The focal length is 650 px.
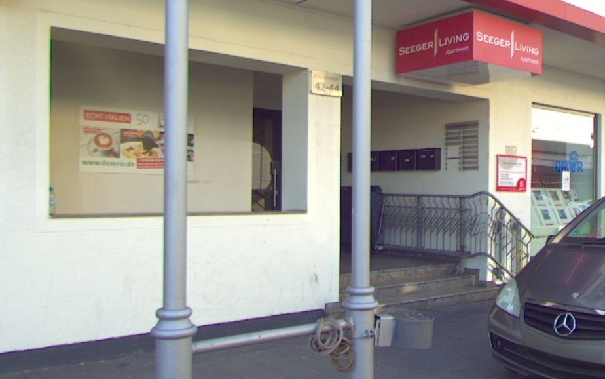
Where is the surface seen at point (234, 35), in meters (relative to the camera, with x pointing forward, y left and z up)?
(6.54, 0.65, 1.46)

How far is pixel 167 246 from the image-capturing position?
20.3 ft

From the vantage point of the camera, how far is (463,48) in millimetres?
6676

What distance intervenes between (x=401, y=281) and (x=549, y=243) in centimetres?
299

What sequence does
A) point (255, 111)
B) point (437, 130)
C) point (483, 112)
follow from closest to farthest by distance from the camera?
point (483, 112) < point (437, 130) < point (255, 111)

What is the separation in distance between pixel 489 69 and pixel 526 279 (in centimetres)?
301

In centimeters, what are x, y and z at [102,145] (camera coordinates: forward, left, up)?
(790, 227, 48)

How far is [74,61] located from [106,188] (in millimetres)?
1409

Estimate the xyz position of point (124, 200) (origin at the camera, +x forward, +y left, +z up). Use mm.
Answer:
(8019, 2049, -124)

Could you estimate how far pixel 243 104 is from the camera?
8919 millimetres

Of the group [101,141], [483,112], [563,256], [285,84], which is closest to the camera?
[563,256]

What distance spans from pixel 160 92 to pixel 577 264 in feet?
18.0

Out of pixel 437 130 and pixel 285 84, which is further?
pixel 437 130

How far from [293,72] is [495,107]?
3168mm

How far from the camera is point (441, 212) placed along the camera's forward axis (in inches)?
370

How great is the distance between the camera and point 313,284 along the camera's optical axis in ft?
23.3

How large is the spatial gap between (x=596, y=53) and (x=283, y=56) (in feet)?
15.8

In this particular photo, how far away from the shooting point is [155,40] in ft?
20.2

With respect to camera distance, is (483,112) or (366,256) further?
(366,256)

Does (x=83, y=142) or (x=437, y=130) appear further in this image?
(x=437, y=130)

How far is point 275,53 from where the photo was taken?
680cm

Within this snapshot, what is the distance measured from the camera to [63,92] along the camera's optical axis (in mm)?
7673

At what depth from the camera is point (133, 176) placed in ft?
26.5
